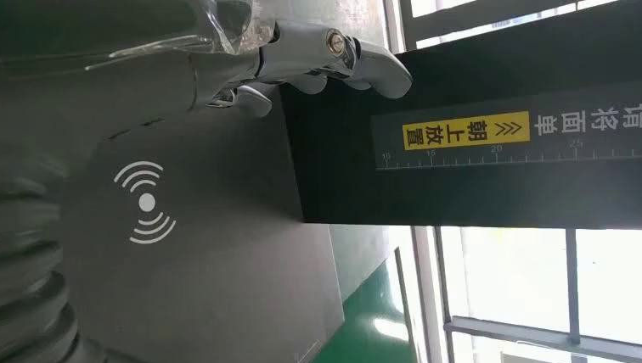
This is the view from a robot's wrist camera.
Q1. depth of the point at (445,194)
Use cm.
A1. About 27.4cm.

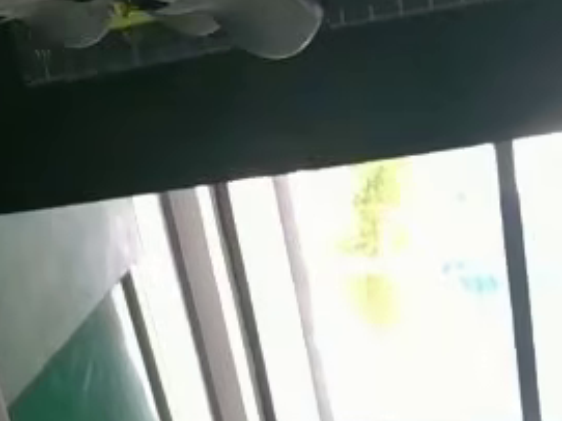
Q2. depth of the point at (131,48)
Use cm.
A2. About 31.0cm.

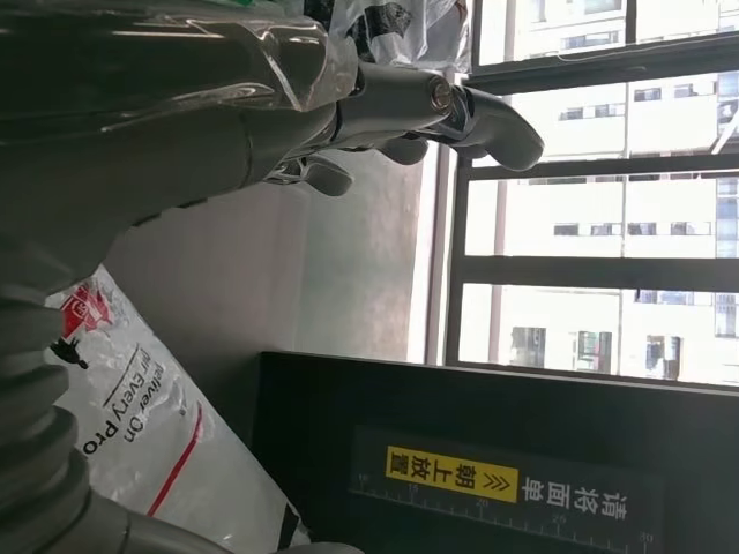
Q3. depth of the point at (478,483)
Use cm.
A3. About 28.9cm.

